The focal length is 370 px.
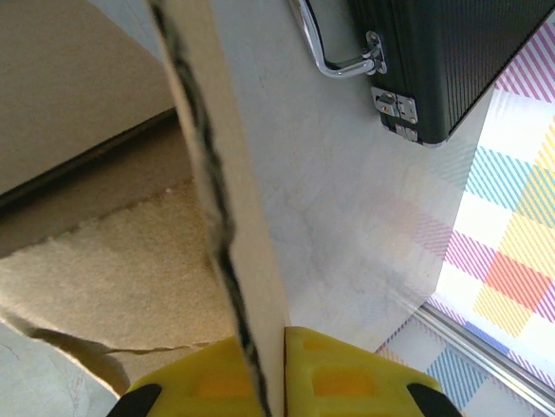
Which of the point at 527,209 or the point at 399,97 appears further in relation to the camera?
the point at 527,209

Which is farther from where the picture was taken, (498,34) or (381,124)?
(381,124)

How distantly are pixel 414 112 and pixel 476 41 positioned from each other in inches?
2.50

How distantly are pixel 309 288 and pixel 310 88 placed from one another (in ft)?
0.751

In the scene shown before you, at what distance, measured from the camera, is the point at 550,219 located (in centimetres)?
52.1

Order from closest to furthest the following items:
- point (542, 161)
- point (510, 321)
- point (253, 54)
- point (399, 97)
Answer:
point (253, 54) < point (399, 97) < point (542, 161) < point (510, 321)

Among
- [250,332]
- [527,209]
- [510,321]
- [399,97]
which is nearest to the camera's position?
[250,332]

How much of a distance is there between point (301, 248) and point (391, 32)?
0.206 meters

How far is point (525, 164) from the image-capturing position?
511 millimetres

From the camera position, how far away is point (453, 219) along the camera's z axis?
2.113 feet

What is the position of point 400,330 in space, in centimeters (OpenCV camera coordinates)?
(27.3, 26.9, 82.3)

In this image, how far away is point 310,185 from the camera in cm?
32.7

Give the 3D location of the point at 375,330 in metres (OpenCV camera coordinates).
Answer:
(0.170, 0.211, 0.646)

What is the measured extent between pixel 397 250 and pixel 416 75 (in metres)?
0.334

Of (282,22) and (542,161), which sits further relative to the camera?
(542,161)

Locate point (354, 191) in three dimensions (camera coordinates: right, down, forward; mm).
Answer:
(78, -17, 380)

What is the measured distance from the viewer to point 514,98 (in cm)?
47.8

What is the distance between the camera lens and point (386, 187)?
0.422 meters

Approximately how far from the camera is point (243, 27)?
212mm

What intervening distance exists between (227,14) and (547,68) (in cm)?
42.4

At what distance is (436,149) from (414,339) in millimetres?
503

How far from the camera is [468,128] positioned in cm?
49.7

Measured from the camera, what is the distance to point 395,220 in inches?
18.99
